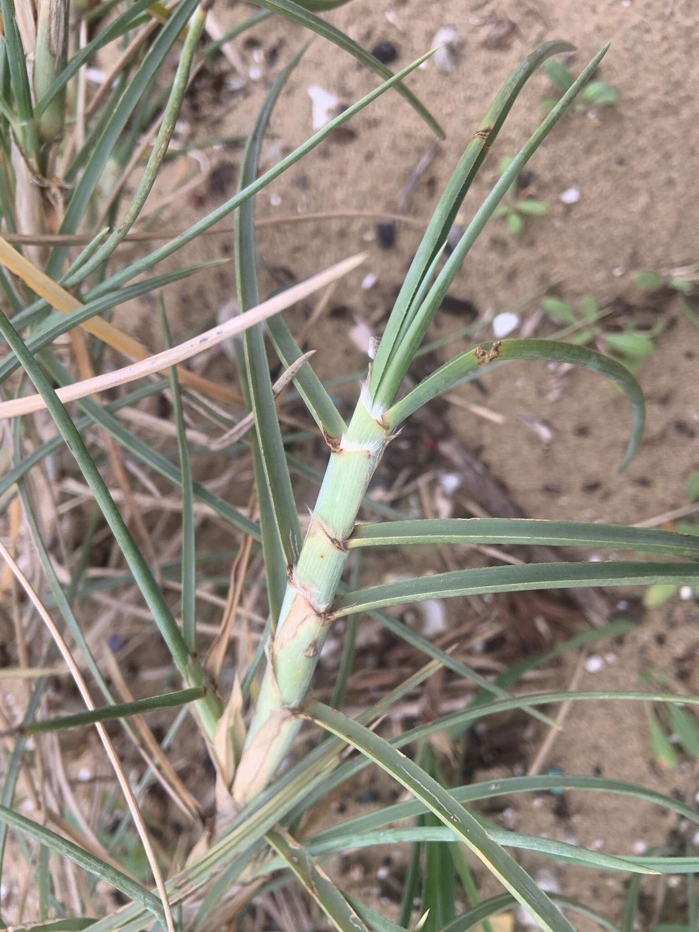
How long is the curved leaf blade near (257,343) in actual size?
At its longest, the curved leaf blade near (257,343) measures roughly 93 millimeters.
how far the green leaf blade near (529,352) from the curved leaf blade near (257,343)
As the crow flies, the green leaf blade near (529,352) to the curved leaf blade near (257,343) is 51 millimeters.
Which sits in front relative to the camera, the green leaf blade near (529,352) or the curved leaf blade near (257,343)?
Between the green leaf blade near (529,352) and the curved leaf blade near (257,343), the one closer to the camera is the green leaf blade.
